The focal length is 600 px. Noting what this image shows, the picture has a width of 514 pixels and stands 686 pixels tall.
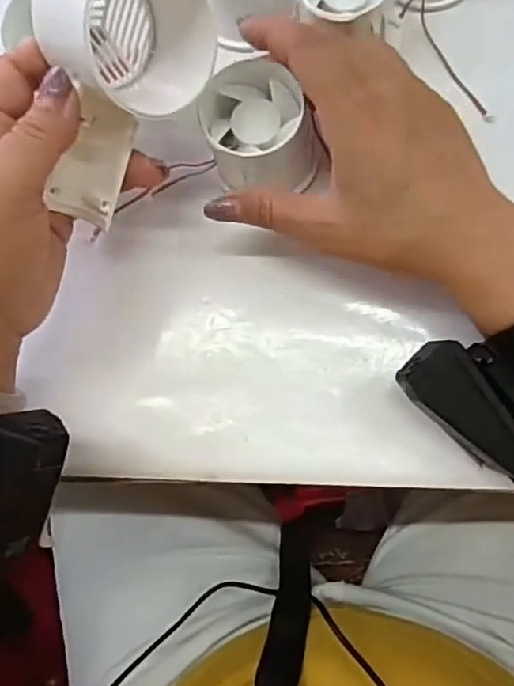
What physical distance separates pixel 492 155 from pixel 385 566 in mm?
323

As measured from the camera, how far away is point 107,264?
0.34 m

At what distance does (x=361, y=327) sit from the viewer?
1.022 feet

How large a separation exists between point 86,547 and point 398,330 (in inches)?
13.15

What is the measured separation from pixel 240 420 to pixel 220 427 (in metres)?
0.01

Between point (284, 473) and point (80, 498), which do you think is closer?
point (284, 473)

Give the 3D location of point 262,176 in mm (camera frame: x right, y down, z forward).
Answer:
(4, -88, 319)

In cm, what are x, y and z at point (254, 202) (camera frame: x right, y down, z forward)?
(-0.1, -6.5, 28.1)

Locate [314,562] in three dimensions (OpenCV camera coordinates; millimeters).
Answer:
(53, 201, 542)

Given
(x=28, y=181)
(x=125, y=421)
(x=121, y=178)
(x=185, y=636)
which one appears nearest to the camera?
(x=28, y=181)

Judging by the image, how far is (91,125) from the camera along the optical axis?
293 mm

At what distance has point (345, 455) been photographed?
11.92 inches

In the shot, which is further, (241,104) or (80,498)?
(80,498)

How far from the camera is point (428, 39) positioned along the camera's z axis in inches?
12.82

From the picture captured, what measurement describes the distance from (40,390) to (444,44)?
286 millimetres

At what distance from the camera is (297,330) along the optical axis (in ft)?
1.04

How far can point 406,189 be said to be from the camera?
24.4 centimetres

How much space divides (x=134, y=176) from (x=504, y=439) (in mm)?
209

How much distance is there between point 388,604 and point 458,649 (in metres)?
0.06

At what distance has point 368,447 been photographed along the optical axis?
301mm

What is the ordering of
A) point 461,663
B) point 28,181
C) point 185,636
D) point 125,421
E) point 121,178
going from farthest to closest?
point 185,636 → point 461,663 → point 125,421 → point 121,178 → point 28,181

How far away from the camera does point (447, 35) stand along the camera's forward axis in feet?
1.07
